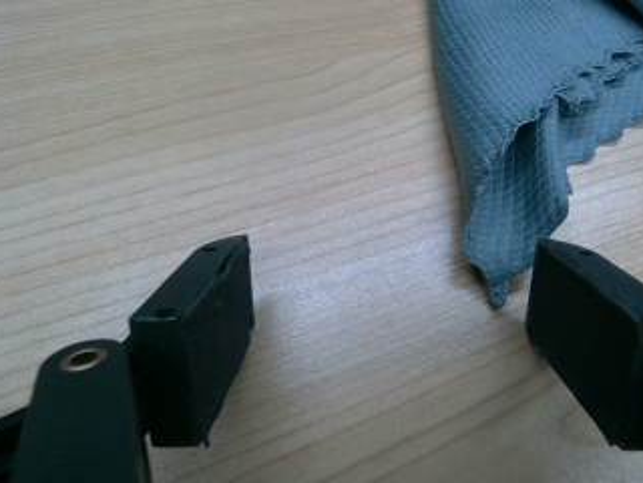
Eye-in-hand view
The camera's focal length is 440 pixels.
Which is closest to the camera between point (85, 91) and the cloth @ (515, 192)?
The cloth @ (515, 192).
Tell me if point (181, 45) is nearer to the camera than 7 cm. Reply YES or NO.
NO.
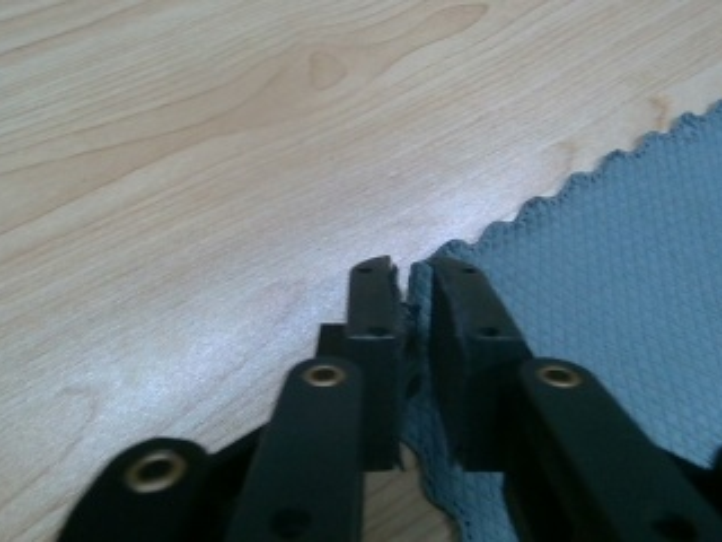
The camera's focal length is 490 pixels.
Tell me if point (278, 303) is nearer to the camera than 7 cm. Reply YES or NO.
NO.
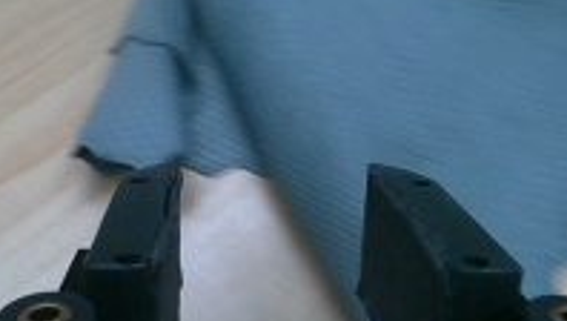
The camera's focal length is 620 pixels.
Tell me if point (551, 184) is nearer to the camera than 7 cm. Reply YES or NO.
NO.
